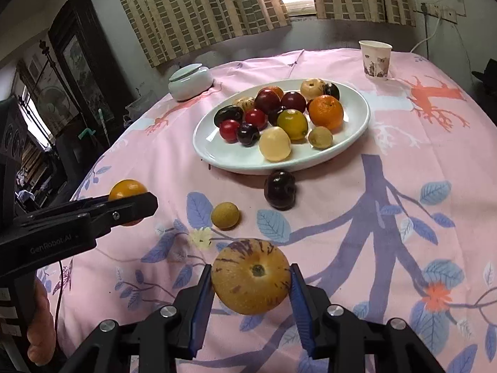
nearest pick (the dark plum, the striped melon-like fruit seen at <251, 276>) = the striped melon-like fruit
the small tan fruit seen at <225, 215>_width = 3.0 cm
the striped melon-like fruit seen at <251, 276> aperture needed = 3.8 cm
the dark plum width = 3.2 cm
